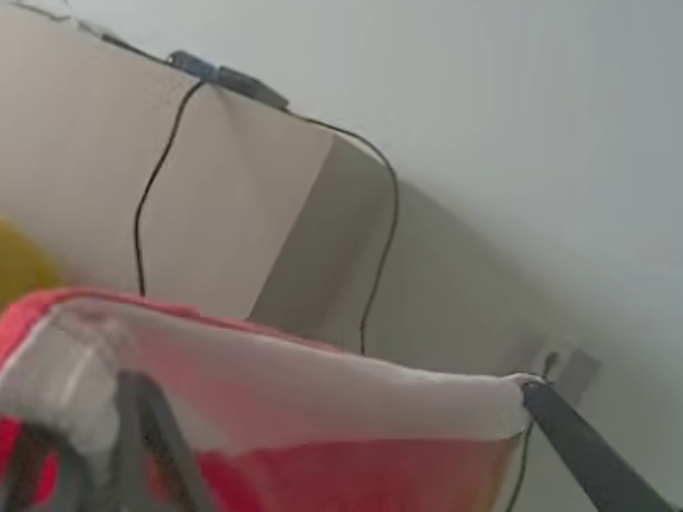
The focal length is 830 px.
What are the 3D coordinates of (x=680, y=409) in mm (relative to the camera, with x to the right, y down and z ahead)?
(357, 169, 1042)

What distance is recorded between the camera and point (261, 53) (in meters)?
1.171

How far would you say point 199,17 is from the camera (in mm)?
1191

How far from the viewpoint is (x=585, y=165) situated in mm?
1080

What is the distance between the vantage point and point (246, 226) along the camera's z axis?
2.850ft

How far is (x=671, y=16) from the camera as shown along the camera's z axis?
1070mm

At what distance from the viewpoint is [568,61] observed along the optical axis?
1.091 meters

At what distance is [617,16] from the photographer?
3.553 feet

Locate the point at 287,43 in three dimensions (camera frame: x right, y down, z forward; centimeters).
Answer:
(-7.5, -29.3, 116.3)

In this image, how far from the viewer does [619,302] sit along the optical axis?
1.062 m

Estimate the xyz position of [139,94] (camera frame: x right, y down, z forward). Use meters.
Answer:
(-0.221, -0.184, 0.908)

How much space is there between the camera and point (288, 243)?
2.846 feet
